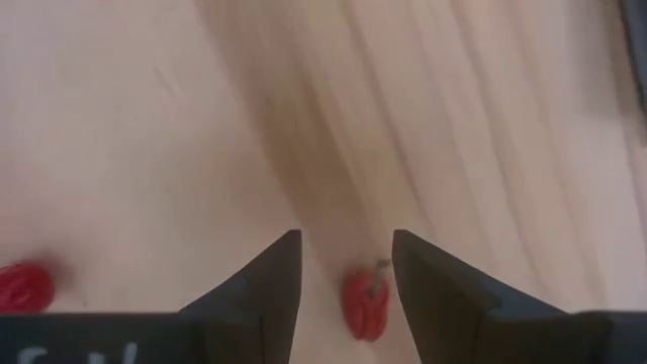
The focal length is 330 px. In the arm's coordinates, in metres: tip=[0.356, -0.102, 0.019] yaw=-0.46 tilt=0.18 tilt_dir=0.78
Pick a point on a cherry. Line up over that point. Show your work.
Cherry: pixel (365, 302)
Going straight down, the gripper lands at: (341, 213)
Gap right in the picture ~ 0.010 m
Gap up in the picture ~ -0.038 m
Picture right, in the arm's axes = (cos(yaw), sin(yaw)) = (cos(-0.46), sin(-0.46)) = (0.896, -0.444)
Picture up, in the arm's axes = (-sin(yaw), cos(yaw)) = (0.444, 0.896)
Move = gap right * picture right + gap up * picture up = 0.010 * (0.896, -0.444) + (-0.038) * (0.444, 0.896) = (-0.008, -0.038) m
New position = tip + move = (0.356, -0.102) + (-0.008, -0.038) = (0.348, -0.140) m
Length of the move = sqrt((-0.008)**2 + (-0.038)**2) = 0.039 m
Lined up before moving (within 0.02 m)? 0.039 >= 0.02, so no
